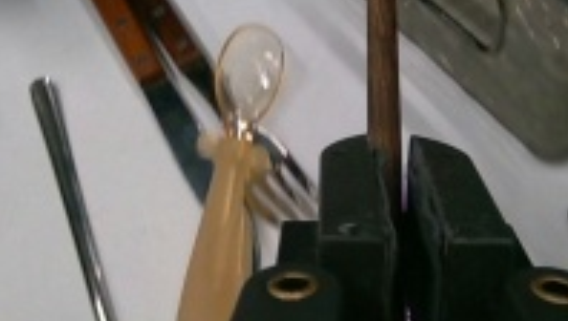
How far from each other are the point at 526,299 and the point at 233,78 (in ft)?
0.696

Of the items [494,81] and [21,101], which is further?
[21,101]

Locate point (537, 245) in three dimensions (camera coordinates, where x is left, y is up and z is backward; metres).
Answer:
(-0.085, -0.028, -0.205)

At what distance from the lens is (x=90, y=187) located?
0.252m

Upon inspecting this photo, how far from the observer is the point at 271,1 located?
0.293m

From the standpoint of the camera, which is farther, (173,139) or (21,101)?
(21,101)

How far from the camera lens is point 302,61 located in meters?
0.269

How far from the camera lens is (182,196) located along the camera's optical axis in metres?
0.242

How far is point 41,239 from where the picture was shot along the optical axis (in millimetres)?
242

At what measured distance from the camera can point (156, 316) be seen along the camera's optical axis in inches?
8.54

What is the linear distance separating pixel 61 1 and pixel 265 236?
177 millimetres

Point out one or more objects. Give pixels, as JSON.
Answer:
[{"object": "chopstick", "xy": [380, 12]}]

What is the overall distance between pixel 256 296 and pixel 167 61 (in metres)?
0.224

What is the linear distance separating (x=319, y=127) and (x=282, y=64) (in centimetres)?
3.6

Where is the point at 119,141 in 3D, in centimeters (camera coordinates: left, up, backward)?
(6.7, 0.8, -26.2)

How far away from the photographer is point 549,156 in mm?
218

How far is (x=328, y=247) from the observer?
0.072 meters

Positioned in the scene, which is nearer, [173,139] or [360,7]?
[173,139]
